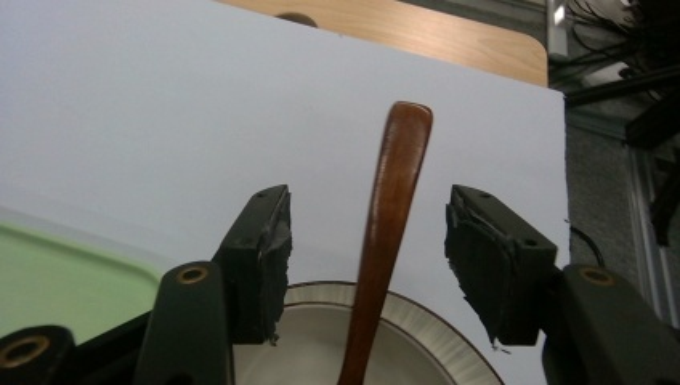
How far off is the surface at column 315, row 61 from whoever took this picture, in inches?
11.4
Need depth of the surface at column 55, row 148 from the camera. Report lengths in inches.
9.1
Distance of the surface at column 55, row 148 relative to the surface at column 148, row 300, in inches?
5.1
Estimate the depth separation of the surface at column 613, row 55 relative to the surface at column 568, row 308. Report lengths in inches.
49.0
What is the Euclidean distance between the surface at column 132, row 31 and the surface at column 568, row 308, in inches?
13.6
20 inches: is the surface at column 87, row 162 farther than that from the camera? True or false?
False.
